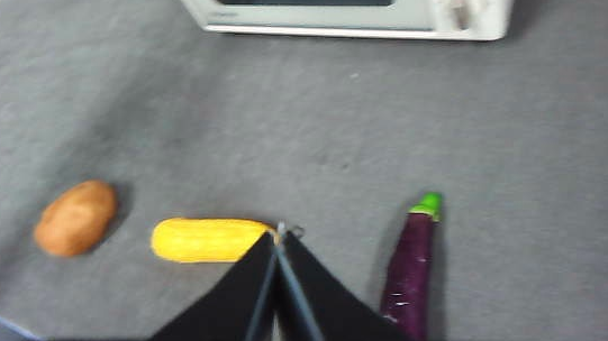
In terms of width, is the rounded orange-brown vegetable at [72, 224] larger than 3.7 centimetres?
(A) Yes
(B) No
(A)
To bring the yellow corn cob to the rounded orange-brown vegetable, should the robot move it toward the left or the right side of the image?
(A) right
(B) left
(B)
